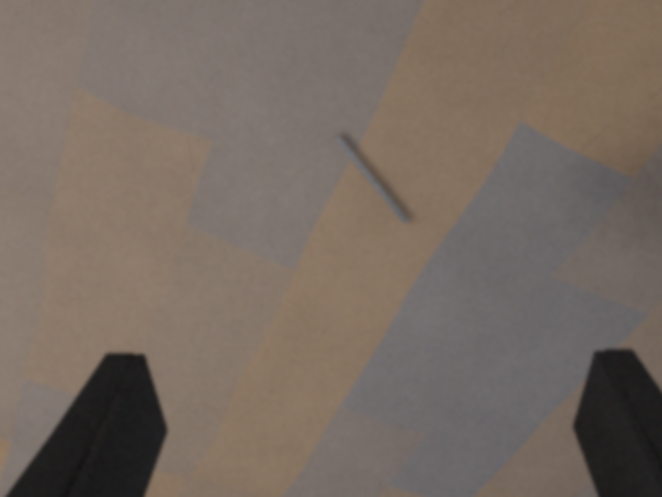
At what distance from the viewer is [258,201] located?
0.233 meters

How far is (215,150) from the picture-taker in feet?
0.733

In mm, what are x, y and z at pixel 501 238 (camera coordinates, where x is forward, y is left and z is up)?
(230, -70, 4)

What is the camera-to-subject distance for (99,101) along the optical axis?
218mm

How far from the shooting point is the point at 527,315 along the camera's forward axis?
0.250 metres

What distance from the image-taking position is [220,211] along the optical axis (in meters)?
0.238

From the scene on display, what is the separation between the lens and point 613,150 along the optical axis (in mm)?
206

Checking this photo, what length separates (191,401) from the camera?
11.83 inches

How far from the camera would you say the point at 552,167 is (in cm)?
21.2

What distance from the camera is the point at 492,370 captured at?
0.883 ft
